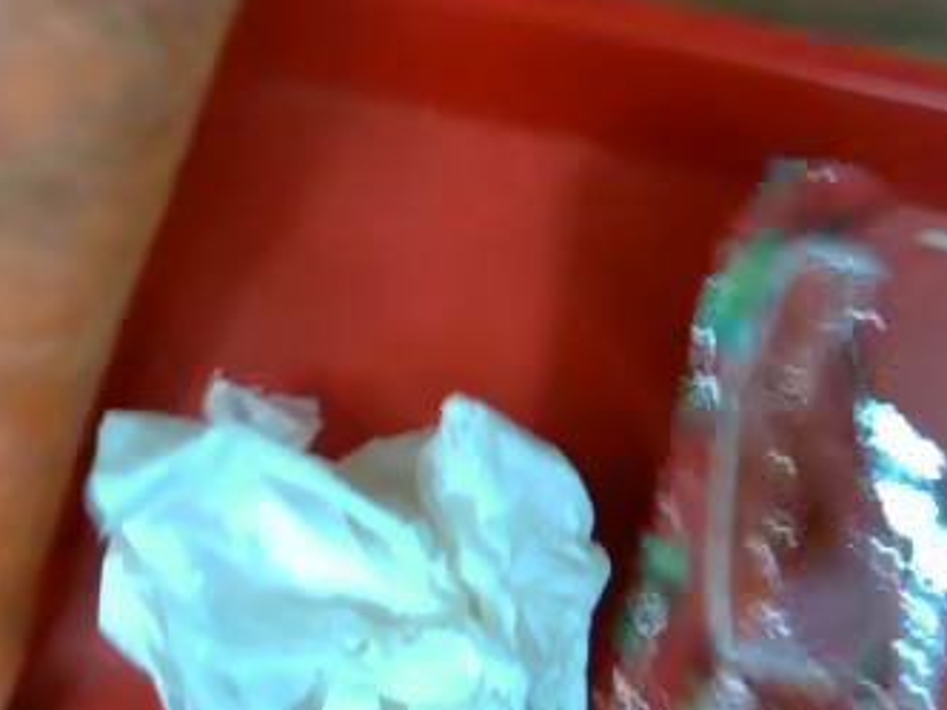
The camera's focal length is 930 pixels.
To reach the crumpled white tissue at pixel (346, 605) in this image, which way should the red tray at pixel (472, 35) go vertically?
down

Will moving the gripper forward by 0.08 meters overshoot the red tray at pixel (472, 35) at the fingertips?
Yes

